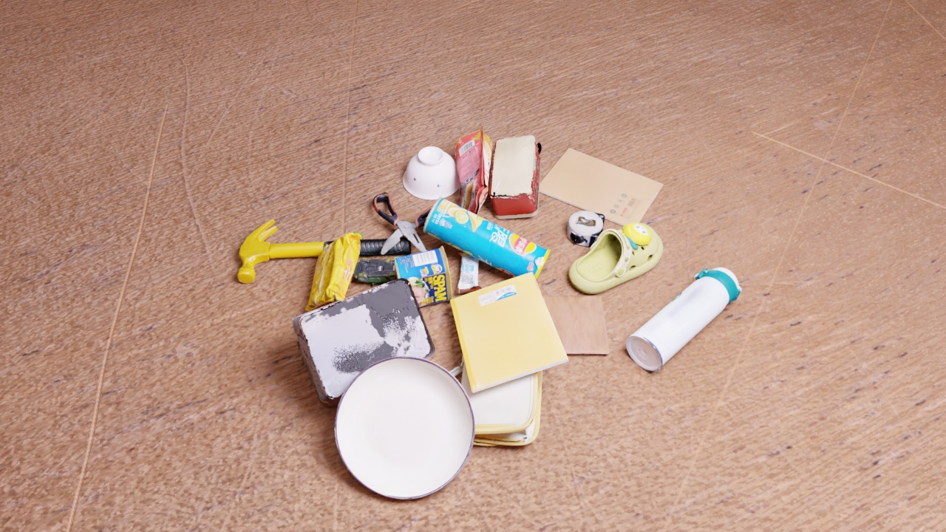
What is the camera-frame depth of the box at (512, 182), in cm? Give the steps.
Edges: (517, 136), (512, 219)
Actual span parallel to the image plane ≈ 15.6 cm
Span in pixels = √((517 - 512)² + (219 - 136)²) = 83 px
Focal length ≈ 680 px
Depth = focal length × actual span / span in pixels = 680 × 15.6 / 83 = 127.8 cm
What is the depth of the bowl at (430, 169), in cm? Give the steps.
Edges: (402, 178), (457, 179)
Actual span parallel to the image plane ≈ 10.7 cm
Span in pixels = √((457 - 402)² + (179 - 178)²) = 55 px
Depth = focal length × actual span / span in pixels = 680 × 10.7 / 55 = 132.3 cm
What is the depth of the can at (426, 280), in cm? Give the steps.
Edges: (418, 252), (430, 305)
Actual span parallel to the image plane ≈ 8.8 cm
Span in pixels = √((430 - 418)² + (305 - 252)²) = 54 px
Depth = focal length × actual span / span in pixels = 680 × 8.8 / 54 = 110.8 cm
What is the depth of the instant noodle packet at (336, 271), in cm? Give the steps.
Edges: (359, 233), (306, 310)
Actual span parallel to the image plane ≈ 15.3 cm
Span in pixels = √((359 - 306)² + (310 - 233)²) = 93 px
Depth = focal length × actual span / span in pixels = 680 × 15.3 / 93 = 111.9 cm
